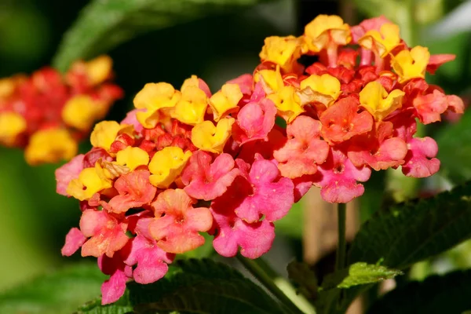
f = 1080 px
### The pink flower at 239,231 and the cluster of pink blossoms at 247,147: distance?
0.5 in.

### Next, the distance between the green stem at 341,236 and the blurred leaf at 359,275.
0.5 in.

